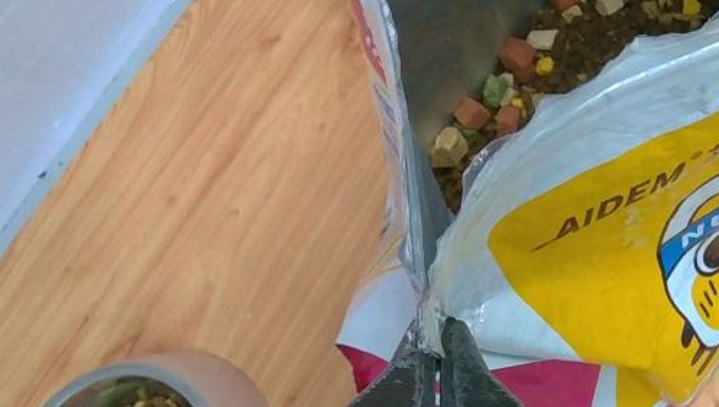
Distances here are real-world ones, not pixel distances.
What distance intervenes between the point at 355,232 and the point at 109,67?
0.265 meters

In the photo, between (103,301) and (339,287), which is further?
(103,301)

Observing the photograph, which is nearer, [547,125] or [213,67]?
[547,125]

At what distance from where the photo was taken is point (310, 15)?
1.732ft

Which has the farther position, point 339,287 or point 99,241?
point 99,241

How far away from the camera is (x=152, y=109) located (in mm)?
530

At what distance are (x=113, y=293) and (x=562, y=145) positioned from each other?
0.421 metres

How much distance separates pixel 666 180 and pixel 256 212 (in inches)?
14.27

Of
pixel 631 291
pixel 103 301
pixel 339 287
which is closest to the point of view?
pixel 631 291

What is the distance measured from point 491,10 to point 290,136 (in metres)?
0.224

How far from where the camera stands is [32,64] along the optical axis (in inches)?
20.00

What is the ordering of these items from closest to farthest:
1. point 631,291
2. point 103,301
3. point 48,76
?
1. point 631,291
2. point 103,301
3. point 48,76

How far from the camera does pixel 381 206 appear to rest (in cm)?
44.5

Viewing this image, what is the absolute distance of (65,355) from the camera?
46.2 centimetres

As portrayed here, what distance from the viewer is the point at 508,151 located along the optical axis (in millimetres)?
116

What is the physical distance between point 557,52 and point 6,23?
0.382 metres

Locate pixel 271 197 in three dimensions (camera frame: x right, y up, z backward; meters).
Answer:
(-0.062, 0.003, -0.470)

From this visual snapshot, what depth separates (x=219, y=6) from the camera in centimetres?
55.5

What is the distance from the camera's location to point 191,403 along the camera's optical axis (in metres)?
0.368

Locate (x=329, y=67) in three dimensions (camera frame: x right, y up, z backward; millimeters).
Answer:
(-21, 104, -503)

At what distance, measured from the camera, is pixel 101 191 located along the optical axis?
510 millimetres

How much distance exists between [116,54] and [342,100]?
0.204 metres

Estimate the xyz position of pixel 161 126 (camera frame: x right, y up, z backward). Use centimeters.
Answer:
(-15.2, 5.9, -52.1)
